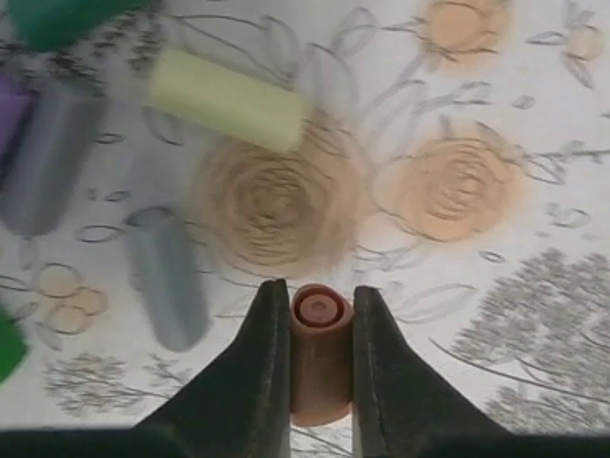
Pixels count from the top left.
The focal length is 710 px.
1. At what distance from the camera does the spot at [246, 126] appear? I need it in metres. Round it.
~0.14 metres
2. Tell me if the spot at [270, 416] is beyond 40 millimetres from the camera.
Yep
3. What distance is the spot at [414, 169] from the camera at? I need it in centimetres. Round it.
~16 centimetres
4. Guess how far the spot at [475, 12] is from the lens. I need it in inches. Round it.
~6 inches
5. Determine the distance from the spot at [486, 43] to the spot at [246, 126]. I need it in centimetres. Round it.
~6 centimetres
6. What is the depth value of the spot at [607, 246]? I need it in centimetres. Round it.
~18 centimetres
